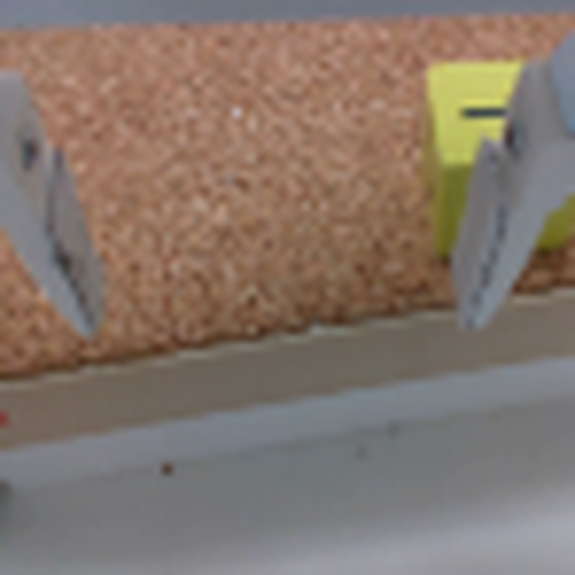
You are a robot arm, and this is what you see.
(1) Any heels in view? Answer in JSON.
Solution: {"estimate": false}
(2) Find a yellow block. Give the pixel, then the depth in cm. Answer in JSON.
Solution: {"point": [462, 159], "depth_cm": 18.7}
